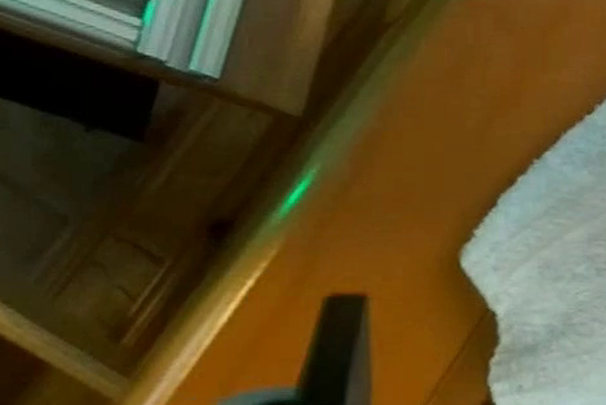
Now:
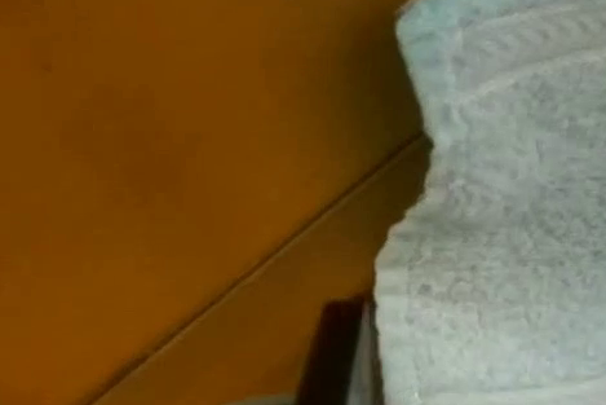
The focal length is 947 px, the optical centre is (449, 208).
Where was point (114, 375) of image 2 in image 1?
out of view
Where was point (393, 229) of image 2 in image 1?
[491, 361]
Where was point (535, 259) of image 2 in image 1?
[577, 352]
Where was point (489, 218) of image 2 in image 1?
[541, 339]
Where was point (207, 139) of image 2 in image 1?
[386, 344]
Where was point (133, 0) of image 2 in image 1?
[335, 292]
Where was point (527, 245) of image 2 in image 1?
[570, 346]
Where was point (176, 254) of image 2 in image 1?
out of view
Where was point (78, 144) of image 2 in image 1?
hidden
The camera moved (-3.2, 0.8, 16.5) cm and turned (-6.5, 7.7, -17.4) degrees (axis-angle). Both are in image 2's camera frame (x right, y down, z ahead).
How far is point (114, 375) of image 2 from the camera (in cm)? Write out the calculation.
Same point in image 1: out of view, so can't triangulate
Estimated depth ≈ 18.4 cm
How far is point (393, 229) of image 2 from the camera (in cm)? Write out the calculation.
Same point in image 1: (491, 361)
Lens distortion: small
With the camera's turn undone = (491, 361) rotated by (6.5, -7.7, 17.4) degrees = (334, 241)
Shift in x = 334 - 393 = -59 px
Pixels from centre = 334 - 449 = -115 px
Depth = (focal length · move right - pixels from centre · move ahead) / shift = (947 · (-3.2) - (-115) · 16.5) / (-59) = (-3030.4 - (-1897.5)) / (-59) = -1132.9 / (-59) = 19.2 cm
